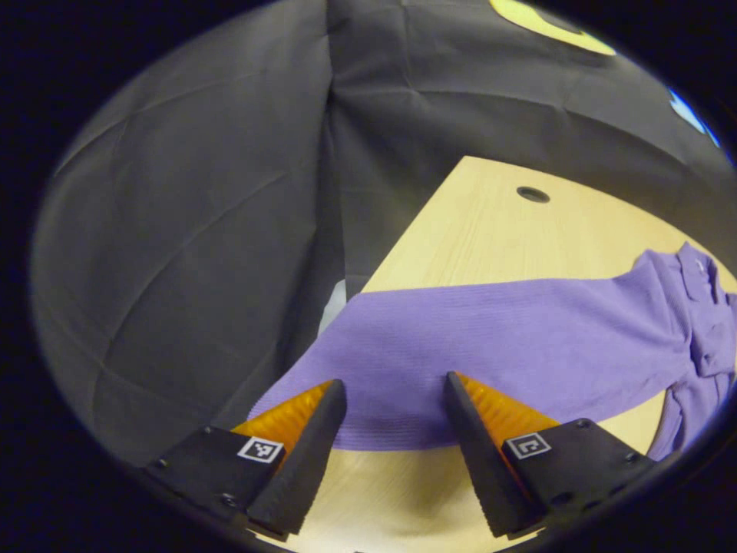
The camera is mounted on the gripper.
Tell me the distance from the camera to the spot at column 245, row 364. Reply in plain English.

Looks like 598 mm.

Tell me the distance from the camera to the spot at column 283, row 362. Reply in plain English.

The depth is 759 mm.

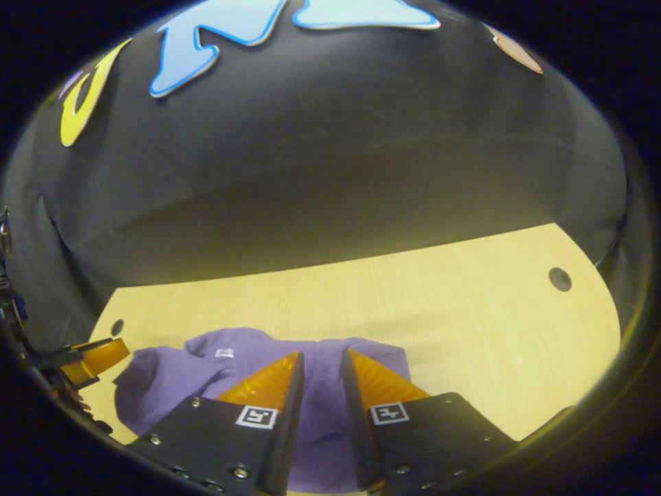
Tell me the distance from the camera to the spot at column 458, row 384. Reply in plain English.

Looks like 169 mm.

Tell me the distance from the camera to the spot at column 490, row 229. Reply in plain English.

The depth is 336 mm.

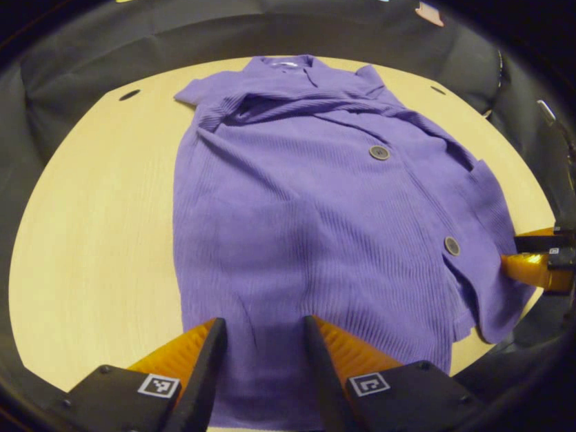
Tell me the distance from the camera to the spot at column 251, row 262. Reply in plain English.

Looks like 161 mm.

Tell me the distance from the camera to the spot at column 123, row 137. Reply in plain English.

The depth is 260 mm.

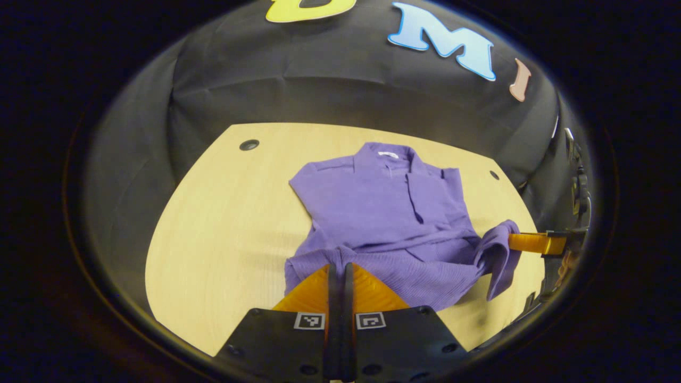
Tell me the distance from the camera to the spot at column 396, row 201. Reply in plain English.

Looks like 311 mm.

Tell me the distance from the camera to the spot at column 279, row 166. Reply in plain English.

The depth is 373 mm.

